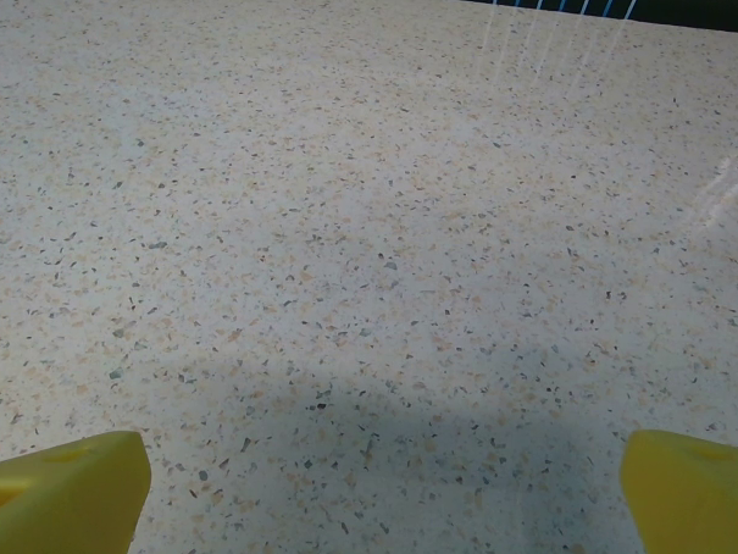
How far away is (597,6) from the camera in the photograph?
1.274ft

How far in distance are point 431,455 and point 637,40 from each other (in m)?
0.355

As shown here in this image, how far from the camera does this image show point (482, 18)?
359mm

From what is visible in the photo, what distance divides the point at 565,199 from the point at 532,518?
0.155 m

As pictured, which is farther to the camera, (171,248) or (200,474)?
(171,248)

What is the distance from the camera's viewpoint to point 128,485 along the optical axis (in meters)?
0.089

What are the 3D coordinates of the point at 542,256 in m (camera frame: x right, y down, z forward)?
(0.079, -0.009, 0.216)

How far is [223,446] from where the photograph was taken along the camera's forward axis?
0.158 m

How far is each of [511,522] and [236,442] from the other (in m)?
0.092

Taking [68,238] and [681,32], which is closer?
[68,238]

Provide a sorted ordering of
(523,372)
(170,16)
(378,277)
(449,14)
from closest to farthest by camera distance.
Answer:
(523,372) < (378,277) < (170,16) < (449,14)

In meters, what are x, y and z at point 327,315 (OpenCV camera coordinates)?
(-0.016, 0.015, 0.191)

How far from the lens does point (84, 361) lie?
0.569 ft

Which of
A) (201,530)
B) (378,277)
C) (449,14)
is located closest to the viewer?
(201,530)

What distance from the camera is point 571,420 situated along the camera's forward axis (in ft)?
0.555

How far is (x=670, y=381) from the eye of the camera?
0.180 metres

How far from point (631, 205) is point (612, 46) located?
0.175 meters

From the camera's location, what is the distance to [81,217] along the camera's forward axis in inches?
8.49

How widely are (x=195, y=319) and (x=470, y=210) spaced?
0.134m

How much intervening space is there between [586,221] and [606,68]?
0.160 m

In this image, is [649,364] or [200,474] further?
[649,364]

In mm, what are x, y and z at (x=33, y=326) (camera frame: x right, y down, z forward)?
(-127, 19, 181)

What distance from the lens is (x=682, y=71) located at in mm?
328
